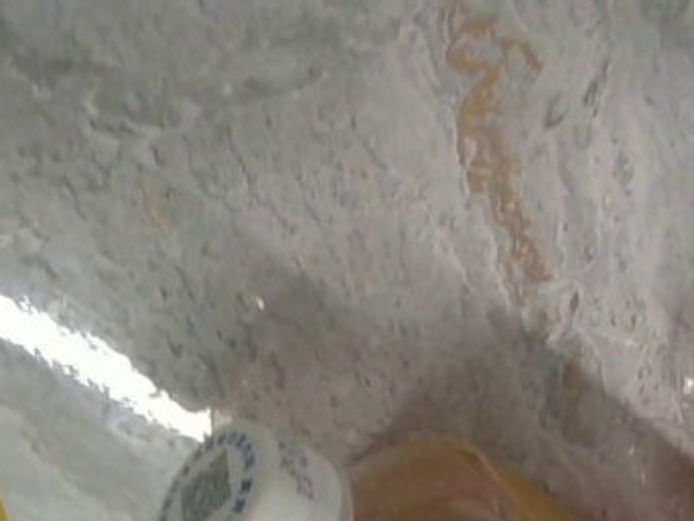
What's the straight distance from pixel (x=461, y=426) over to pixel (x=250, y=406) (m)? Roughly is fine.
0.05 meters
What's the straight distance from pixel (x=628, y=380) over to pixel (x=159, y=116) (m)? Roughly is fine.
0.13 meters
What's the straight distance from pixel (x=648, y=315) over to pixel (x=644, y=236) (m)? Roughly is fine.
0.02 meters
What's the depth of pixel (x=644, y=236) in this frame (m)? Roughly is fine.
0.18 meters
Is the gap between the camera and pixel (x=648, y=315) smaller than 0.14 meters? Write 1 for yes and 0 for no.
0
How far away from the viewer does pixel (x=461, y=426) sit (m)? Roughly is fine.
0.19 meters
